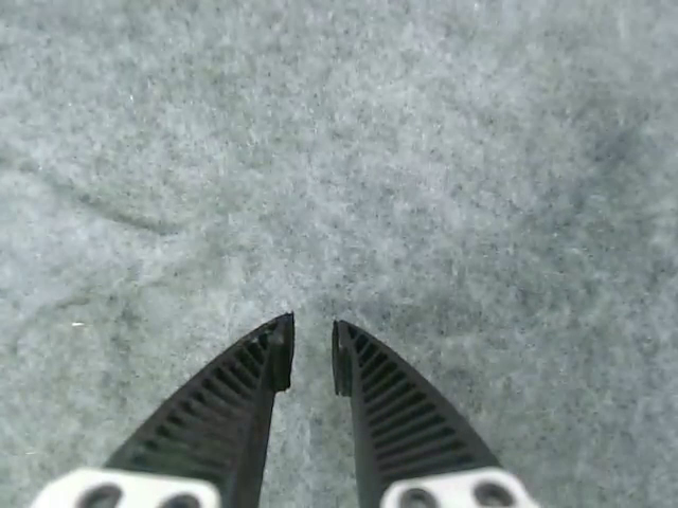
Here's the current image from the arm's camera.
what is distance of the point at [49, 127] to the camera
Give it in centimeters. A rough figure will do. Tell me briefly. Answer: Maybe 16 cm.
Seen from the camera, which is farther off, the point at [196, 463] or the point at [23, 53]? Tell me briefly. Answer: the point at [23, 53]
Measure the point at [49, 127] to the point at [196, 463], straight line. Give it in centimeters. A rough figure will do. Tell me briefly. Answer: approx 14 cm
